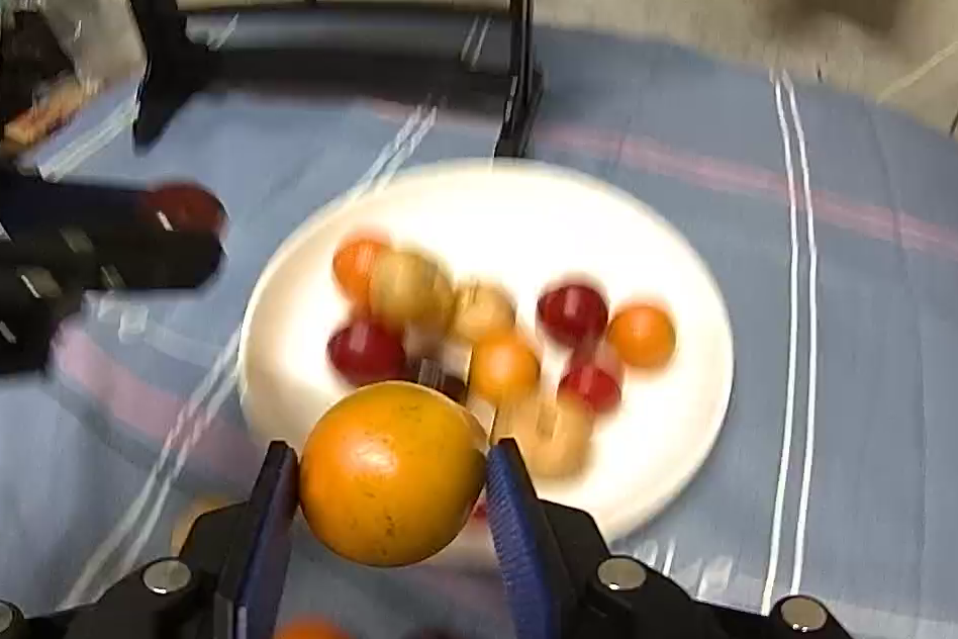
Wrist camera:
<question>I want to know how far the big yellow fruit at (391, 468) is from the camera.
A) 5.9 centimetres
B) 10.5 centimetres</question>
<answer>B</answer>
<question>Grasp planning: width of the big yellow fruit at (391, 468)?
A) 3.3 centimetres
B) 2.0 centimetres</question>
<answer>A</answer>
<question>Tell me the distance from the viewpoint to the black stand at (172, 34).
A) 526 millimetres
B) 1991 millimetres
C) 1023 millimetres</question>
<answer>A</answer>
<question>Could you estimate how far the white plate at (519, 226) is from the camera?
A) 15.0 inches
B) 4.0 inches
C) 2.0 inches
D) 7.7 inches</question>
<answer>A</answer>
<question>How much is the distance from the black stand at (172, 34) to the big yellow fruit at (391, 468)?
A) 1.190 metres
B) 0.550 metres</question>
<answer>B</answer>
